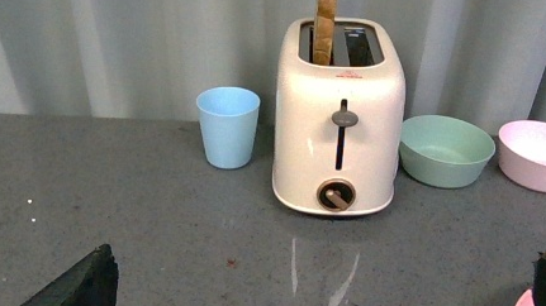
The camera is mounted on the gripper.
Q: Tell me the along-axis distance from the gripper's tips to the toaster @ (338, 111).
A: about 35.1cm
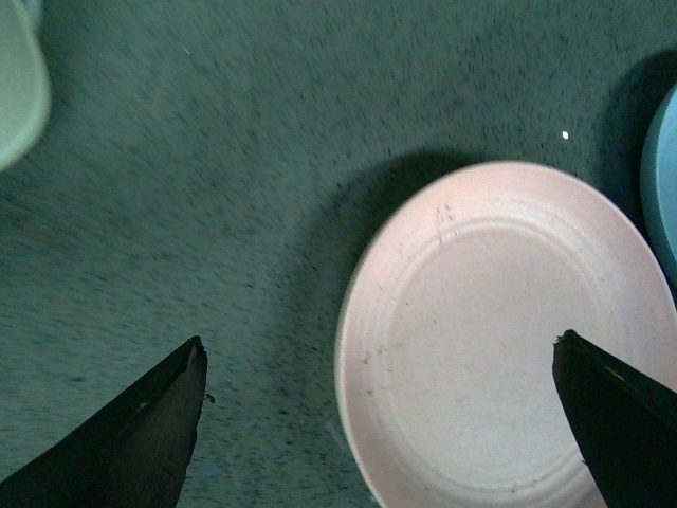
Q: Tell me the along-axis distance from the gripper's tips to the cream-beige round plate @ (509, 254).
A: about 15.4cm
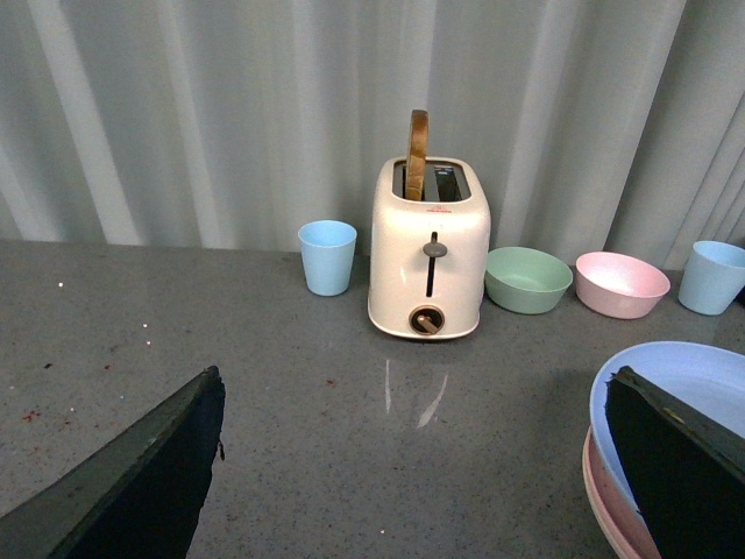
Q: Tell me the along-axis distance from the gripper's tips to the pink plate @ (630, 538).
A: about 9.7cm
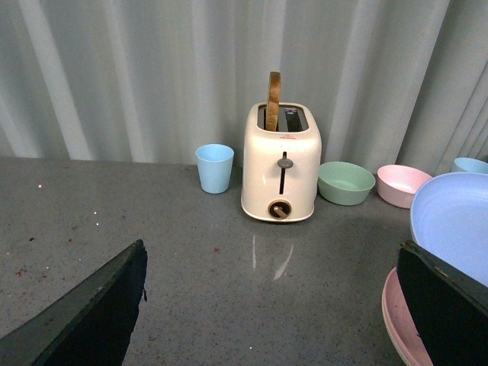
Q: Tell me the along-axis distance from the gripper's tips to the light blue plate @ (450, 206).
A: about 21.9cm
